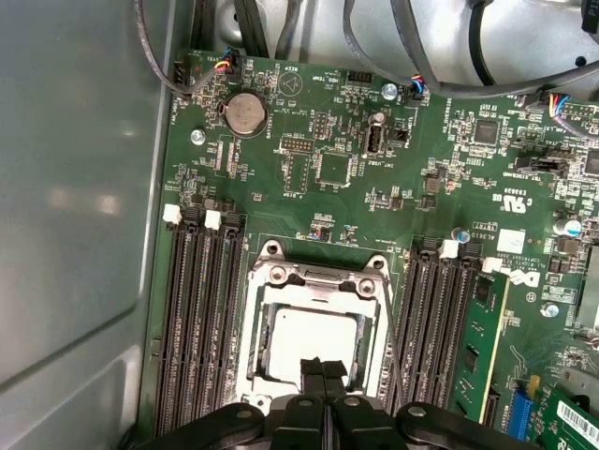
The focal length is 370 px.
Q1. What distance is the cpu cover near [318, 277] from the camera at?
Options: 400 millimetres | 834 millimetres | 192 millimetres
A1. 192 millimetres

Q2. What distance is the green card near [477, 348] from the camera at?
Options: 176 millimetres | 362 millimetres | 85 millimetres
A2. 176 millimetres

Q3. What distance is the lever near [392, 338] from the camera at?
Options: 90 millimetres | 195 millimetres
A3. 195 millimetres

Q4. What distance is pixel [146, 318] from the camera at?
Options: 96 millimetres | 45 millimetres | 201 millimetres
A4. 201 millimetres

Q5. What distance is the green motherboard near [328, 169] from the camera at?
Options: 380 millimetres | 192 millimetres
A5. 192 millimetres

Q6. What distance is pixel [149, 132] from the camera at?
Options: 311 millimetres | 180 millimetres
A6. 180 millimetres

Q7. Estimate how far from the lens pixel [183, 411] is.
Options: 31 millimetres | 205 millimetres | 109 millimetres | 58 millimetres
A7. 205 millimetres

